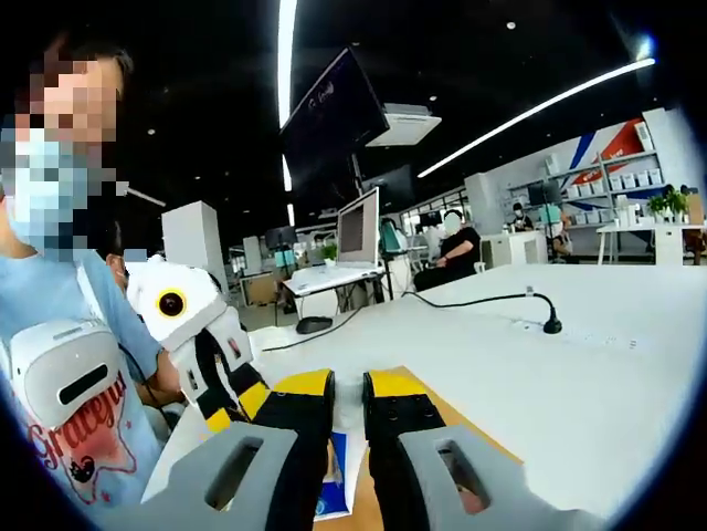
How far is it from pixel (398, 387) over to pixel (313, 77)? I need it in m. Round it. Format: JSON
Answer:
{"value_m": 2.9}
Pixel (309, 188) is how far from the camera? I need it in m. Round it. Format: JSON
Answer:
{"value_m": 1.0}
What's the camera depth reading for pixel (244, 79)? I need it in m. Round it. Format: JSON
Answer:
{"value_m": 1.7}
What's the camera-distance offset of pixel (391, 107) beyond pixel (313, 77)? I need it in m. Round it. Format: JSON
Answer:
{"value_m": 0.5}
